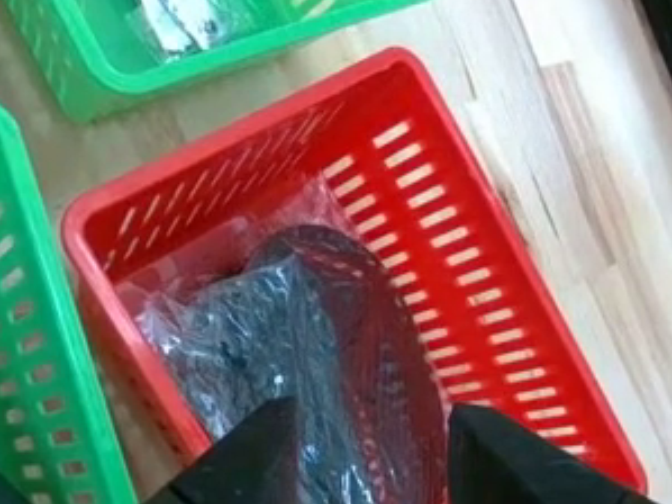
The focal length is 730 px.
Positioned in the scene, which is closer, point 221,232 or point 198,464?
point 198,464

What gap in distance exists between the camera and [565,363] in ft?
0.713

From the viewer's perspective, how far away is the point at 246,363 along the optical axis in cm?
17.0

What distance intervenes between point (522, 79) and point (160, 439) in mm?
218

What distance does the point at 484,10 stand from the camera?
0.317m

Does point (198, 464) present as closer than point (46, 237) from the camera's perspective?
Yes

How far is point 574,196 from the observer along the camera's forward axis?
1.055ft

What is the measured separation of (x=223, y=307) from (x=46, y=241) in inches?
1.75

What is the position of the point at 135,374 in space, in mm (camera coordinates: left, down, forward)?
(42, 26, 151)

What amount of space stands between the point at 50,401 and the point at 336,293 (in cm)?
7.8

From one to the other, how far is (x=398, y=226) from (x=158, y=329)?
9.6cm

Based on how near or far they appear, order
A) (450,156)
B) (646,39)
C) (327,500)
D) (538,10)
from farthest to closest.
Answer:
(646,39) > (538,10) > (450,156) > (327,500)

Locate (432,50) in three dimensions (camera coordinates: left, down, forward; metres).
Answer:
(-0.038, -0.079, 0.295)

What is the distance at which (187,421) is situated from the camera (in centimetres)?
14.9

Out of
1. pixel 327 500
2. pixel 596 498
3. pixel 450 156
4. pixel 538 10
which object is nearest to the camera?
pixel 596 498

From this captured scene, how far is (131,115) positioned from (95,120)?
0.48 inches

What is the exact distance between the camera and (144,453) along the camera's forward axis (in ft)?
0.639

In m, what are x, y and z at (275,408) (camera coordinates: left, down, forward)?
(0.009, 0.022, 0.100)

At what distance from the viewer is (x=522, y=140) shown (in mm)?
312

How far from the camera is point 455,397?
246mm

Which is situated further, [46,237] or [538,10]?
[538,10]

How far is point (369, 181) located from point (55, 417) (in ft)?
0.394

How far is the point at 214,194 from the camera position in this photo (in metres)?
0.198
